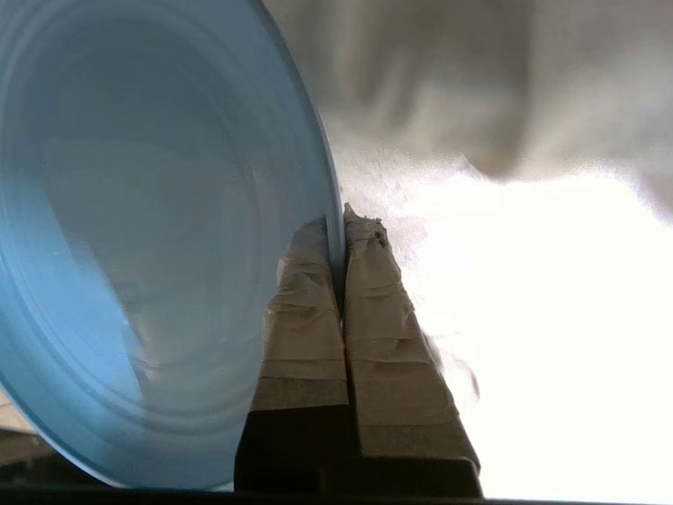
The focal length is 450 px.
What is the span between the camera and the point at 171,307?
18.1 centimetres

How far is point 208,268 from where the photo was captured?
0.17 metres

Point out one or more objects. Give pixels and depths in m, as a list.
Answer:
- light blue plate (114,238): 0.181 m

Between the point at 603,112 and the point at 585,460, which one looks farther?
the point at 585,460

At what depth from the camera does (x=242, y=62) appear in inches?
5.48

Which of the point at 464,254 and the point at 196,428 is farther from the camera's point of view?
the point at 464,254

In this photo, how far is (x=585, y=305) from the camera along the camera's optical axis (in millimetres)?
649

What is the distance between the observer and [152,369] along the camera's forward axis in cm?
18.7

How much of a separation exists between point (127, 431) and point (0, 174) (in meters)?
0.12

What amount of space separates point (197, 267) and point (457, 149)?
118mm

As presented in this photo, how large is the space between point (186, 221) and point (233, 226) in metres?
0.02

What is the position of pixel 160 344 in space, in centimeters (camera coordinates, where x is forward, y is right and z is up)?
(18.6, -7.5, -3.9)

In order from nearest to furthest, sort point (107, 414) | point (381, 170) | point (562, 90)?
point (562, 90), point (107, 414), point (381, 170)

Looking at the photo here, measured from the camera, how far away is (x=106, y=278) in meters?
0.19

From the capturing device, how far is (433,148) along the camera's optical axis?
19.7 cm

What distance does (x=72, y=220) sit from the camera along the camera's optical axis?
183mm

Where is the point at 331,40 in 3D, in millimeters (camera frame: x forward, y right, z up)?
(170, -2, 80)

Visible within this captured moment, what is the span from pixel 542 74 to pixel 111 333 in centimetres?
19.4
